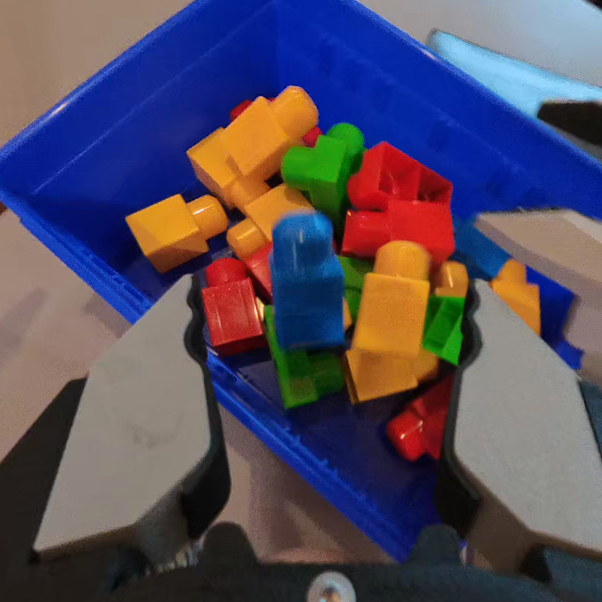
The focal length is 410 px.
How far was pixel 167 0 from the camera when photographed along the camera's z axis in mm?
379

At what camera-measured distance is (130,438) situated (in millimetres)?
77

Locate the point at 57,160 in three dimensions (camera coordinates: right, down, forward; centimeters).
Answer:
(-12.4, -7.2, 22.8)

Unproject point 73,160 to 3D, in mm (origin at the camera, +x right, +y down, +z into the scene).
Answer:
(-120, -75, 234)

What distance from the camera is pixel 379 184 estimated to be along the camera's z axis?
0.845 feet

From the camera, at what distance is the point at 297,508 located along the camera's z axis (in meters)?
0.251

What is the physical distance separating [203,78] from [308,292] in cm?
17.4

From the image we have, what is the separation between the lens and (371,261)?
261 millimetres

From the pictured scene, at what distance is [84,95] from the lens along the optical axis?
0.220 metres

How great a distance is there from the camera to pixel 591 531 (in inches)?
2.21

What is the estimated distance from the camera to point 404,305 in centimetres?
18.8

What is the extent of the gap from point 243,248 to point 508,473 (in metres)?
0.228

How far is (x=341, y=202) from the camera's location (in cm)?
26.9

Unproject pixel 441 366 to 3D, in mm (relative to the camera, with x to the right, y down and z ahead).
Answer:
(95, 44, 265)
